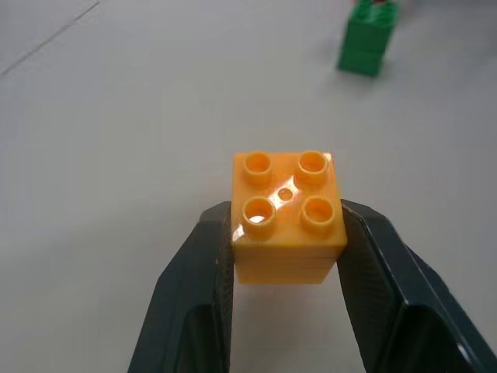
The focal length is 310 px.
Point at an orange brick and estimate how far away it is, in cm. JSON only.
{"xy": [287, 214], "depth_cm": 8.5}
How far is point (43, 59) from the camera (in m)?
0.214
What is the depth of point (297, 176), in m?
0.090
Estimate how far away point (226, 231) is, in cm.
8.2
